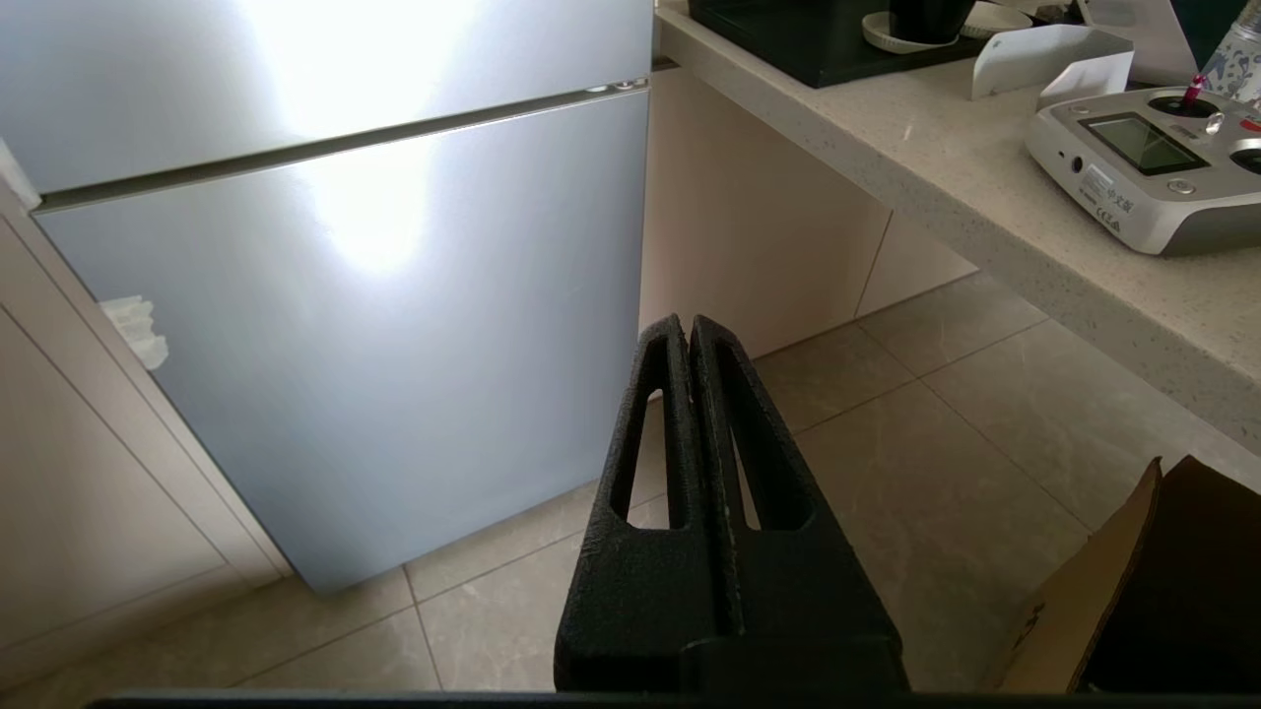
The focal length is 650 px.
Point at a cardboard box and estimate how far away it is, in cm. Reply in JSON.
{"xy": [1140, 621], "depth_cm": 94.7}
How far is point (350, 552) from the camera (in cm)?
102.3
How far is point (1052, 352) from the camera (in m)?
1.515
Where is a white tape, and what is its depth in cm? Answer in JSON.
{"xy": [129, 311], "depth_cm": 63.4}
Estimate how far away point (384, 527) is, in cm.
102.1
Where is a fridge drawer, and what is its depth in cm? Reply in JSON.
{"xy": [155, 85], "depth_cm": 53.0}
